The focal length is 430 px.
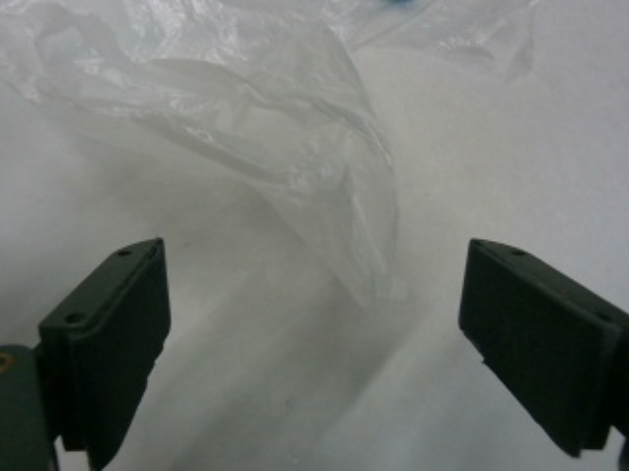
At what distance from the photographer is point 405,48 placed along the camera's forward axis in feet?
0.608

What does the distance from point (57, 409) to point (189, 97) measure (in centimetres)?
12.3

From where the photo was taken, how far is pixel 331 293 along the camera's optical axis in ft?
0.433

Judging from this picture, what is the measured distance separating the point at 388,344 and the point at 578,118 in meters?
0.126

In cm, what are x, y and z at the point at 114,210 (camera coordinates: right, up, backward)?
(-6.6, 0.8, -13.6)

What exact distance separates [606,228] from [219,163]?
5.40 inches

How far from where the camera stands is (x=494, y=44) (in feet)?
0.632

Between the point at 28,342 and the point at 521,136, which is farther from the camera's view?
the point at 521,136

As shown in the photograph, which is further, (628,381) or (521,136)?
(521,136)

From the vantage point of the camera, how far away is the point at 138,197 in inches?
5.47

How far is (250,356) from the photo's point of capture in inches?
4.73

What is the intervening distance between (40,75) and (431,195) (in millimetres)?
151

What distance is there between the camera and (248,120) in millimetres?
156

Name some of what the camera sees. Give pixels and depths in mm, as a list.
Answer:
- bag [299, 167]: 145 mm

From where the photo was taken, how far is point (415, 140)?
16.3 centimetres

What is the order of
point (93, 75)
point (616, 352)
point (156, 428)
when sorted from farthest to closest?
point (93, 75)
point (156, 428)
point (616, 352)

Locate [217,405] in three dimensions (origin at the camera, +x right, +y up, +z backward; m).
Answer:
(-0.026, -0.046, -0.113)

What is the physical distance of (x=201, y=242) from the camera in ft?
0.441
